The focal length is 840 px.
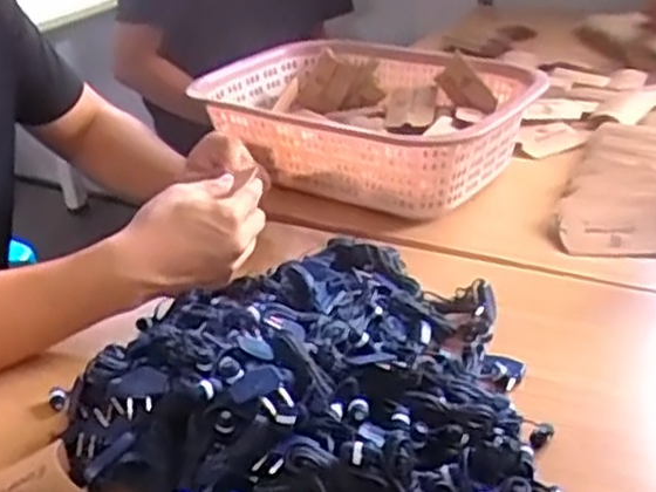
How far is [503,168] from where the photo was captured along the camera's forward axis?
909 mm

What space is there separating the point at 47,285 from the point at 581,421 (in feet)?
1.367

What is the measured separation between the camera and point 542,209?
0.873m

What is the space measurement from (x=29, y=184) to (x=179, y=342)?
7.261 feet

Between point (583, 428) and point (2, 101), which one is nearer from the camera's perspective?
point (583, 428)

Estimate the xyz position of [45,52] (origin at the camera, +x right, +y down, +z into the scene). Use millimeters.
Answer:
(-348, -239, 1032)

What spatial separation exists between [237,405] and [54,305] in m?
0.235

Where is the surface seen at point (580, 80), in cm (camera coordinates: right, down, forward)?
(32.3, -21.2, 106.7)

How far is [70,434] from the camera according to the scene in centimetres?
58.2

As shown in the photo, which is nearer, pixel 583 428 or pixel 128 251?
pixel 583 428

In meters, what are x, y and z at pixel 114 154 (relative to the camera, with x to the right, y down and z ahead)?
(-0.262, -0.113, 1.028)

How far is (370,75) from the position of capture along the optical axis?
105.8cm

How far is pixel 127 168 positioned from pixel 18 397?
1.357 feet

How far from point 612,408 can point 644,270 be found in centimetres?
20.4

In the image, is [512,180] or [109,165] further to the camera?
[109,165]

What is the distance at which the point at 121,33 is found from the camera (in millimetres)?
1516

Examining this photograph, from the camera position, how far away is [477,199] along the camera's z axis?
887 millimetres

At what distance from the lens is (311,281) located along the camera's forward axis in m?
0.653

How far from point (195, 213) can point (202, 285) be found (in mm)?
63

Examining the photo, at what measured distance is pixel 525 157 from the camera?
3.123 feet

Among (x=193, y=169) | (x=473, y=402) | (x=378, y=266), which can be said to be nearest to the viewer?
(x=473, y=402)

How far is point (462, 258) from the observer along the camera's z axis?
78.9 centimetres

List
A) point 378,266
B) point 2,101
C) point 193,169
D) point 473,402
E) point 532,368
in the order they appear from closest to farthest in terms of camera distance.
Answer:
point 473,402, point 532,368, point 378,266, point 193,169, point 2,101
